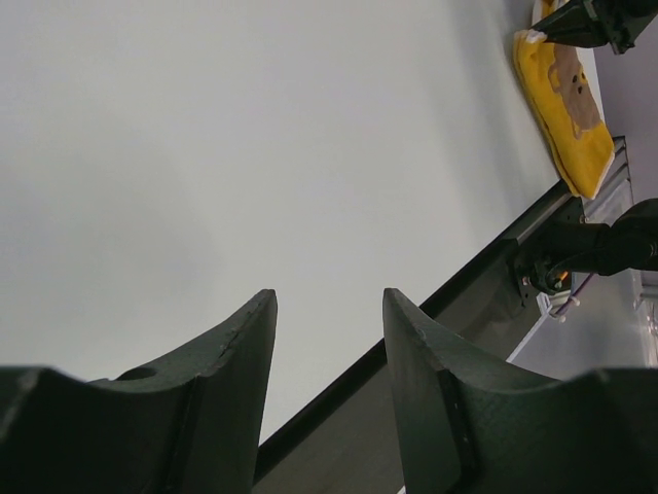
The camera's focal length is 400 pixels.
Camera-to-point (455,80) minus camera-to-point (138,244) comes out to 0.175 m.
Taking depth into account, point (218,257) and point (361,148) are 0.155 m apart.
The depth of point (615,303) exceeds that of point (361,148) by 0.334 m.
